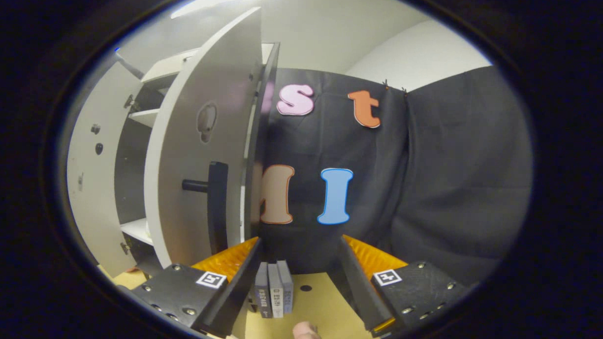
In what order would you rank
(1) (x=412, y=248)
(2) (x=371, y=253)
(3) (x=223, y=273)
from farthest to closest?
(1) (x=412, y=248)
(2) (x=371, y=253)
(3) (x=223, y=273)

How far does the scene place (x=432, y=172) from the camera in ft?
2.060

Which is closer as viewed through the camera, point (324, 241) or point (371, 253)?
point (371, 253)

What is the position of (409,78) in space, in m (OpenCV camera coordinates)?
(0.901, -0.865, 0.873)

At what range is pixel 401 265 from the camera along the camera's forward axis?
7.4 centimetres

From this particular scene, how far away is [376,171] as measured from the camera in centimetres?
78.7

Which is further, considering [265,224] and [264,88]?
[265,224]

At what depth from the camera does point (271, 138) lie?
75.3 centimetres

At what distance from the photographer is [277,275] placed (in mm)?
386

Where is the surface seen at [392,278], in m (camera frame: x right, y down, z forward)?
(0.051, 0.069, 0.057)

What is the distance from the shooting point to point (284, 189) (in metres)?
0.734

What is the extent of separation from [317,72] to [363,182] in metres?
0.819

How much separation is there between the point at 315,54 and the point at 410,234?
8.087ft

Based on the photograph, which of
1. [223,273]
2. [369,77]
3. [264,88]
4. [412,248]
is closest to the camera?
[223,273]

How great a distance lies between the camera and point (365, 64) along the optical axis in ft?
4.971

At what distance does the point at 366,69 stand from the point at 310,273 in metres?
2.367

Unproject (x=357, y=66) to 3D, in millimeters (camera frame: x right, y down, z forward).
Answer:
(807, -1697, 1710)

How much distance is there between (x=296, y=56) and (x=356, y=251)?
245.8 cm

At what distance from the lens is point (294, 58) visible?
1.725 metres

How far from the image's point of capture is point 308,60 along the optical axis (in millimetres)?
1780

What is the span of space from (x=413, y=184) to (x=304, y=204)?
2.082 ft

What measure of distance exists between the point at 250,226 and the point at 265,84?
1.273ft

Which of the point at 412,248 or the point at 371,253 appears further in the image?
the point at 412,248
